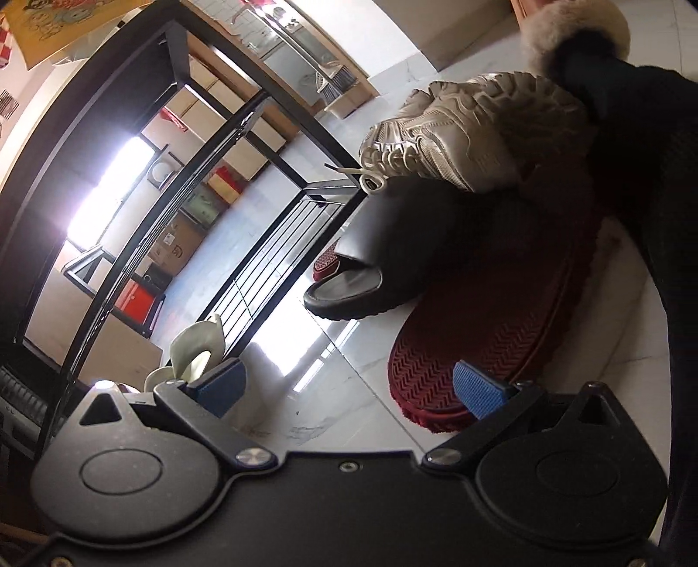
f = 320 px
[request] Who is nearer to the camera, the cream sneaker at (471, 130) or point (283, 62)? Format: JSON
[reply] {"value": "cream sneaker at (471, 130)"}
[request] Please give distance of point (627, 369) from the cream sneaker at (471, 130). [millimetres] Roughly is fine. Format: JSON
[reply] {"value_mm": 180}
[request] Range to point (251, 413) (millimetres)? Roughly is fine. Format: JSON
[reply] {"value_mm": 396}
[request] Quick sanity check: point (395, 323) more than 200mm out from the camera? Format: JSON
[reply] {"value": true}
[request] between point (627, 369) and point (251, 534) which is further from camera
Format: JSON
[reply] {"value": "point (627, 369)"}
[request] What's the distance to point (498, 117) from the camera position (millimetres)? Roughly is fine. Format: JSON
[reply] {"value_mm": 301}
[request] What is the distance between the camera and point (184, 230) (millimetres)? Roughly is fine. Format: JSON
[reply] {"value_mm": 2460}
